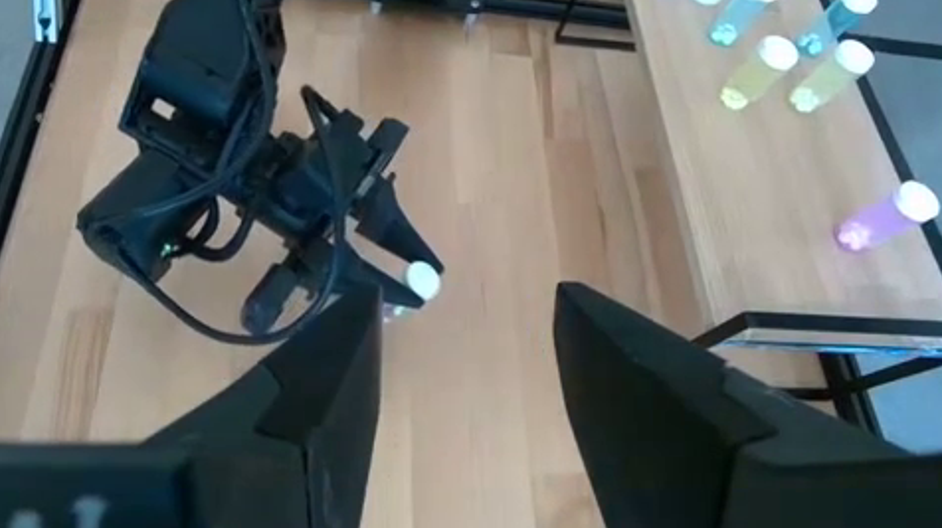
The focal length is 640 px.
**Estimate the left/right move needed to align the gripper with the small bottle at <907, 210>.**
Roughly 12.8 inches to the right for the small bottle at <907, 210>.

**Moving forward 8 inches along where it's aimed, does the hand stay short of the small bottle at <907, 210>?**
Yes

